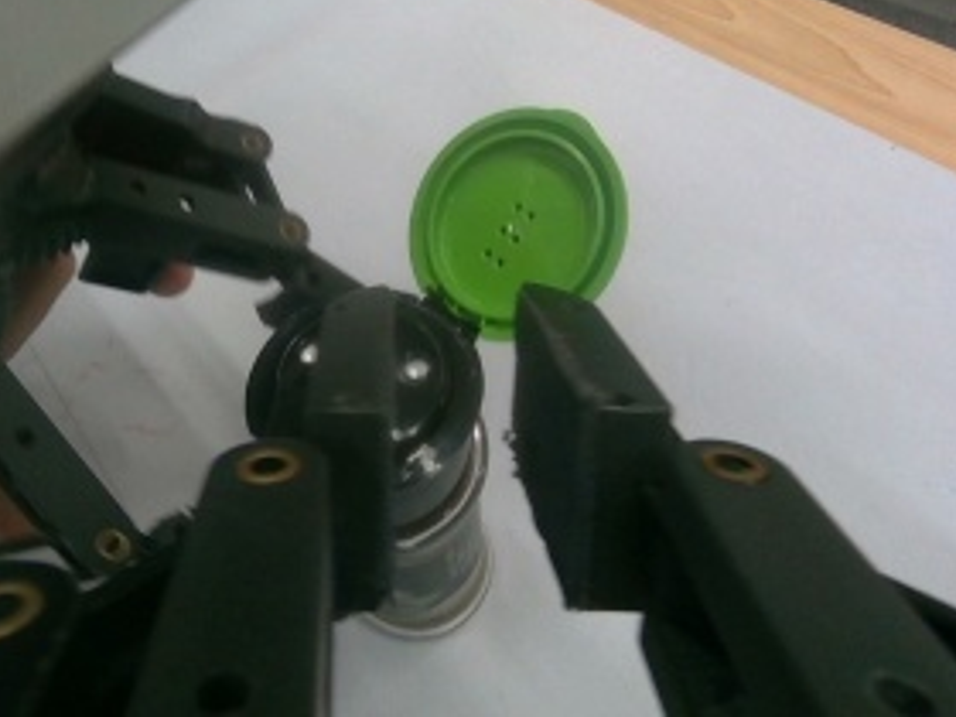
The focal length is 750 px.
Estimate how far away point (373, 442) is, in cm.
7.5
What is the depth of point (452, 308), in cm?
12.4
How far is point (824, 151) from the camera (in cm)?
27.9
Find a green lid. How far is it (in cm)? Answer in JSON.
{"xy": [517, 223], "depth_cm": 13.1}
